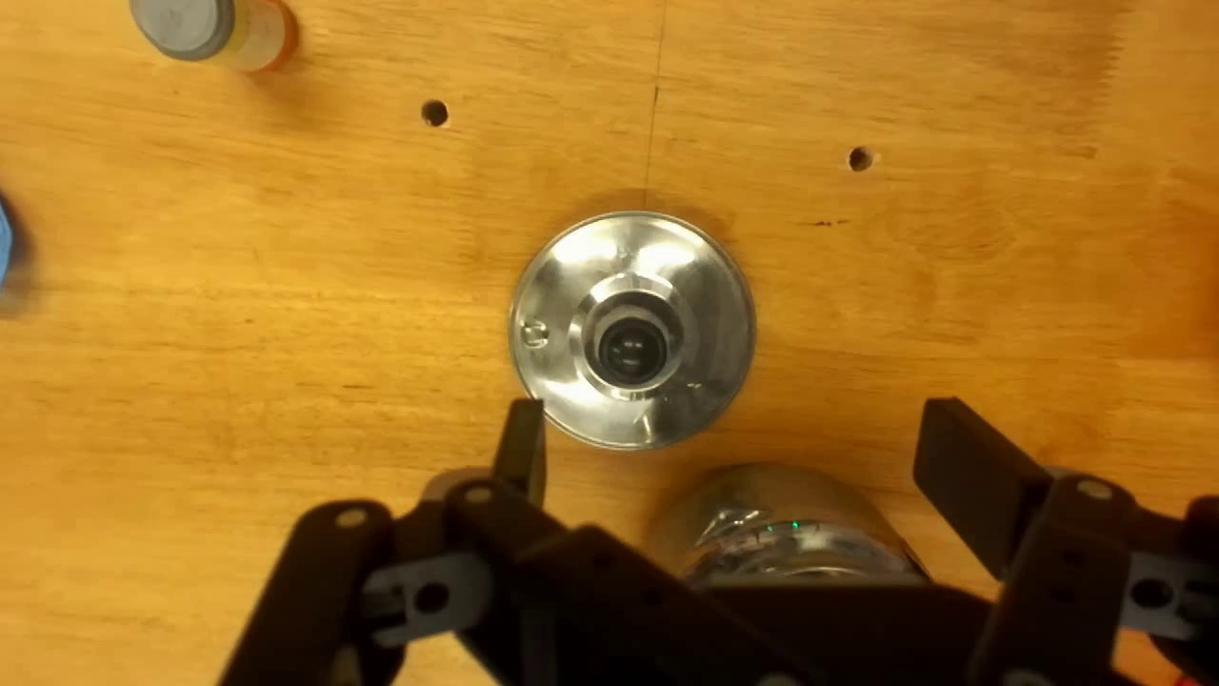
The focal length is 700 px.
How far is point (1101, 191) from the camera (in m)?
0.27
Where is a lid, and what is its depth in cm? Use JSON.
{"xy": [179, 36], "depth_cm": 20.4}
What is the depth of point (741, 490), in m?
0.27
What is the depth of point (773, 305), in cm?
27.9
